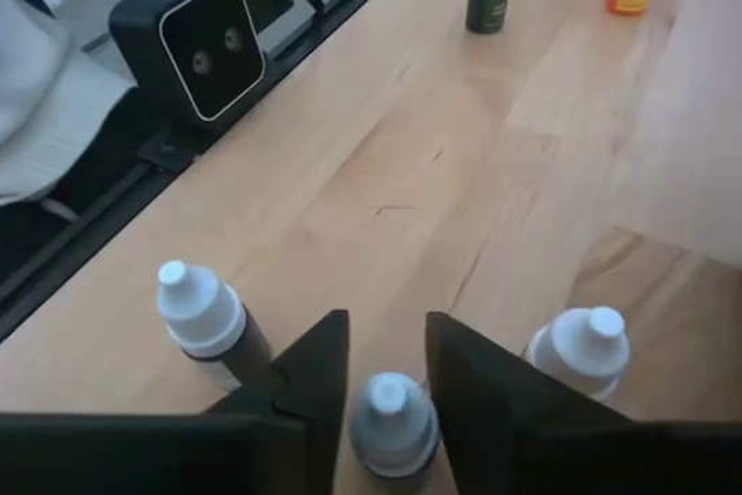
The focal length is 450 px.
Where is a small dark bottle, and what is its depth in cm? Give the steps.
Position in the image: (215, 332)
Opposite edges: (177, 343), (240, 300)
Apparent size = sqrt((240 - 177)^2 + (343 - 300)^2) = 76 px
Physical size ≈ 1.7 cm
Distance from the camera = focal length * physical size / apparent size = 450 * 1.7 / 76 = 10.1 cm
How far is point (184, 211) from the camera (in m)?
0.17
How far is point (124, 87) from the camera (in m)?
0.51
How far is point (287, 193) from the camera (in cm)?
16.8
